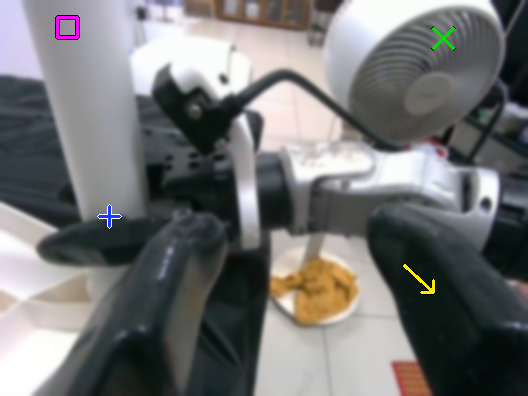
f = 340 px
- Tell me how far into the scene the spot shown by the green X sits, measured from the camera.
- about 43.1 cm
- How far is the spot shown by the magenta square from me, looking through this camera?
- about 12.5 cm
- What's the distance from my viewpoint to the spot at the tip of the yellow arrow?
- about 6.8 cm
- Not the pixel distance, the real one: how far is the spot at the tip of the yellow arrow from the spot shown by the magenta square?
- about 15.2 cm
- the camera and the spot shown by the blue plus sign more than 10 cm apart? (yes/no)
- yes
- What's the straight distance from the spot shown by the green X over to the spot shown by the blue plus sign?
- about 45.9 cm
